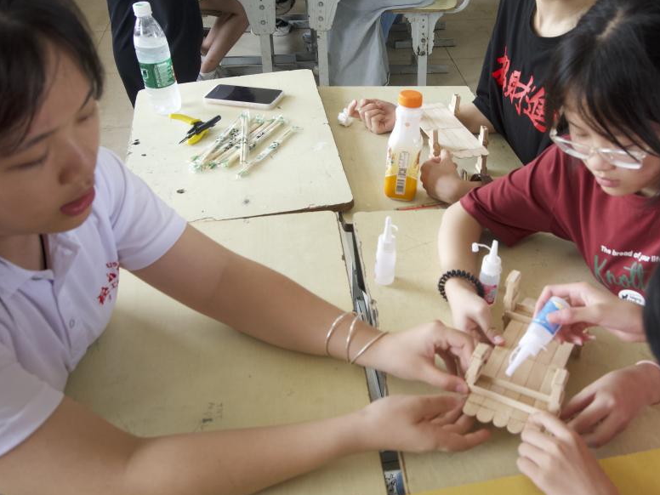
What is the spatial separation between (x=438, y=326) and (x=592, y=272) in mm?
415

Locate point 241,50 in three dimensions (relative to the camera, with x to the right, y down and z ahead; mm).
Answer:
(-577, -1301, 4390)

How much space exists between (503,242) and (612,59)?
0.47 meters

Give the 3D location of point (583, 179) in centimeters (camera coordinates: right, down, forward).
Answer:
(49, -13, 121)

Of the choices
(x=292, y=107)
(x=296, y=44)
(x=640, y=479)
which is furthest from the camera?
(x=296, y=44)

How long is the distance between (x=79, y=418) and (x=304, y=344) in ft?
1.17

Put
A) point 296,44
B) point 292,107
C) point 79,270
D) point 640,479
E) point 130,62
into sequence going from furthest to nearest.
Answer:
point 296,44 → point 130,62 → point 292,107 → point 79,270 → point 640,479

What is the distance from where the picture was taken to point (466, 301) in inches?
43.9

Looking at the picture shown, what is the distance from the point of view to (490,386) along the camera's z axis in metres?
0.97

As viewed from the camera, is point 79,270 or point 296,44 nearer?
point 79,270

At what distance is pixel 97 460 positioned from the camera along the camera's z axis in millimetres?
833

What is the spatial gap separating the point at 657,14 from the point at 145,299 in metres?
0.99

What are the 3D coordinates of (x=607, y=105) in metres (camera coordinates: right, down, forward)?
(0.43, -0.22, 0.97)

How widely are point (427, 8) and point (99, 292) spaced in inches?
110

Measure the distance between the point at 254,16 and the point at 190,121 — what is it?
71.4 inches

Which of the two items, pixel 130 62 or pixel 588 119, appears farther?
pixel 130 62

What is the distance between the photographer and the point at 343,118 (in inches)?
70.5

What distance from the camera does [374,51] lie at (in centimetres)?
357

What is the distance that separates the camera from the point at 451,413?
0.95 metres

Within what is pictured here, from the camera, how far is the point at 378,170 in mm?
1617

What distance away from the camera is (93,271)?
105 centimetres

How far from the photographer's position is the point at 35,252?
97cm
